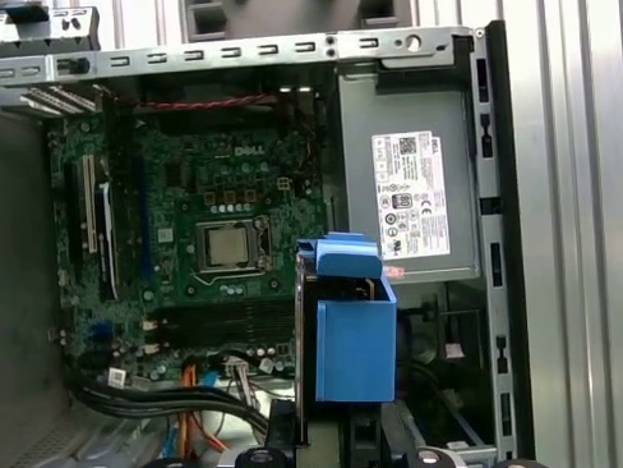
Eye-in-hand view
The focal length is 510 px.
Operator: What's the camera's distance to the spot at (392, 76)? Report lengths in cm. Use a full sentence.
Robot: The estimated depth of the spot at (392, 76) from the camera is 30.3 cm.
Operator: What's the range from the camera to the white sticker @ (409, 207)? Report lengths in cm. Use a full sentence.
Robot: The distance from the camera to the white sticker @ (409, 207) is 31.4 cm.
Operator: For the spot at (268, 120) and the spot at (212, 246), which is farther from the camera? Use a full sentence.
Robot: Of the spot at (268, 120) and the spot at (212, 246), the more distant from the viewpoint is the spot at (212, 246).
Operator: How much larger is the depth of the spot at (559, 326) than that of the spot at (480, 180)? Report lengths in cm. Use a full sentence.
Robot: Subtracting the depth of the spot at (480, 180) from that of the spot at (559, 326) gives 17.6 cm.
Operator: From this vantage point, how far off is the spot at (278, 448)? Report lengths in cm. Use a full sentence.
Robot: The camera sees the spot at (278, 448) at a depth of 12.1 cm.
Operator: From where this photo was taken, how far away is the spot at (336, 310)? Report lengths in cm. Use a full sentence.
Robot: The camera depth at the spot at (336, 310) is 12.3 cm.
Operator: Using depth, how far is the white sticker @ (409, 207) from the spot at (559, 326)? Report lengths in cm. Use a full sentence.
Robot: The white sticker @ (409, 207) and the spot at (559, 326) sit about 26.4 cm from each other.
